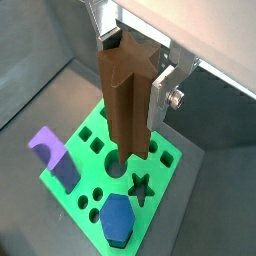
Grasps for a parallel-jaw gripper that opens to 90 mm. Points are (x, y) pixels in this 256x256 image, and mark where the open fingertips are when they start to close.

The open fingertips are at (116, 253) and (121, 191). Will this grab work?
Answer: Yes

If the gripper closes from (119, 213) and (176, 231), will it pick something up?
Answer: No

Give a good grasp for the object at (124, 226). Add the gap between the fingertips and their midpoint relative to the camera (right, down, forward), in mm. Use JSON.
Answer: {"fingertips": [[94, 223], [140, 216]], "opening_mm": 70, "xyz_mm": [-11, 106, 238]}

